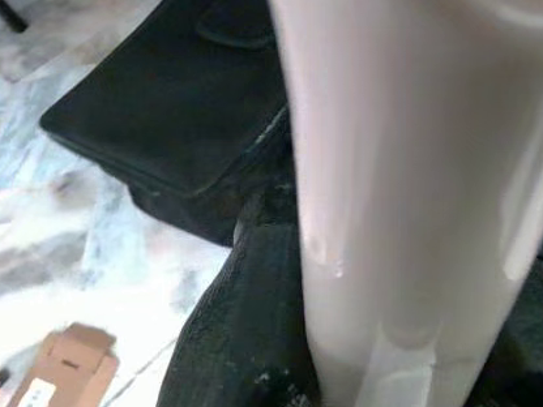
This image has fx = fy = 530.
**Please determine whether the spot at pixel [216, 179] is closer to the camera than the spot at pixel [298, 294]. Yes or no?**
no

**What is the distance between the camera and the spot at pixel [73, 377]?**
about 90.1 cm

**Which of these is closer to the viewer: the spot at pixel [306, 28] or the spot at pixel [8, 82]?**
the spot at pixel [306, 28]

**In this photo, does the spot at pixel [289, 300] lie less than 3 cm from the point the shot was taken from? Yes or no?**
no

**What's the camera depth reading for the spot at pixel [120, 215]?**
about 105.7 cm

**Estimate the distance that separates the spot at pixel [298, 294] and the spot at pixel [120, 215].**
about 103.3 cm

